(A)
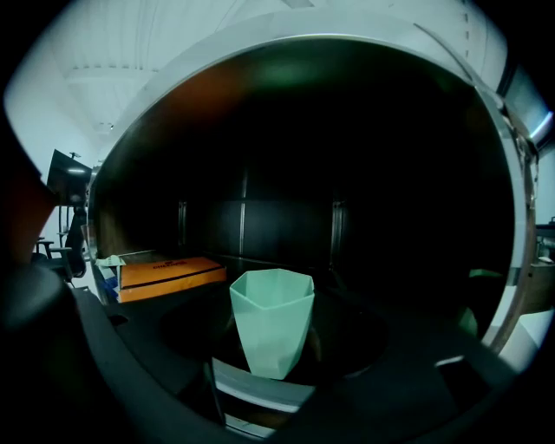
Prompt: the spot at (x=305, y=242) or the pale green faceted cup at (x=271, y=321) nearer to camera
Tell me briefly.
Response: I'd say the pale green faceted cup at (x=271, y=321).

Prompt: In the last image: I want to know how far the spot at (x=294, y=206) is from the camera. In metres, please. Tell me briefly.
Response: I'd say 0.472 m.

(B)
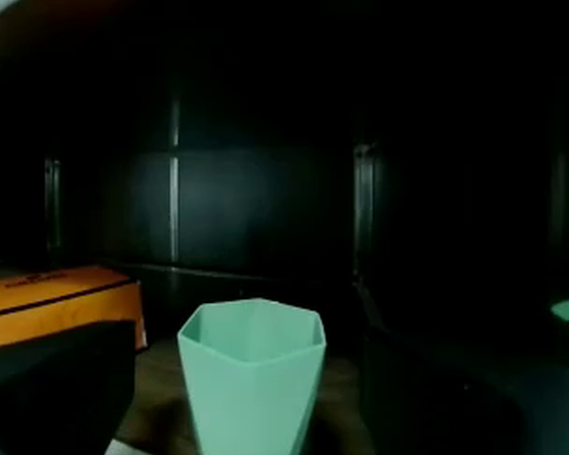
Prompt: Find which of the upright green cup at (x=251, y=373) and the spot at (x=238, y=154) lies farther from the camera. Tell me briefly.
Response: I think the spot at (x=238, y=154).

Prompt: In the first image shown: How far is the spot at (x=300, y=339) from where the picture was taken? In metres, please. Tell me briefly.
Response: About 0.080 m from the camera.

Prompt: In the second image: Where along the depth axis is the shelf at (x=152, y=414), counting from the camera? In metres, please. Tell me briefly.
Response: Its depth is about 0.171 m.

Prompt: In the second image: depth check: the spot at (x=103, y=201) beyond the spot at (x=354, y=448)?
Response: Yes.

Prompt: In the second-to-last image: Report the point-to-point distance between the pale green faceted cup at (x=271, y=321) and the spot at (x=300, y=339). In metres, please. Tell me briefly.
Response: ~0.037 m

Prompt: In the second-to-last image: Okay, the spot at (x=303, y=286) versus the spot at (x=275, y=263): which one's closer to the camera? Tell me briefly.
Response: The spot at (x=303, y=286) is nearer.

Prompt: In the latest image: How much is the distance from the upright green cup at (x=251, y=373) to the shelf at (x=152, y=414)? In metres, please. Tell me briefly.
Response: About 0.156 m, straight-line.

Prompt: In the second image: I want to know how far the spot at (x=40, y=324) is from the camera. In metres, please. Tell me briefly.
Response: Maybe 0.156 m.

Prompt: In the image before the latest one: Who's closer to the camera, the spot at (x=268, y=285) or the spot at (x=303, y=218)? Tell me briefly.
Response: Looks like the spot at (x=268, y=285).

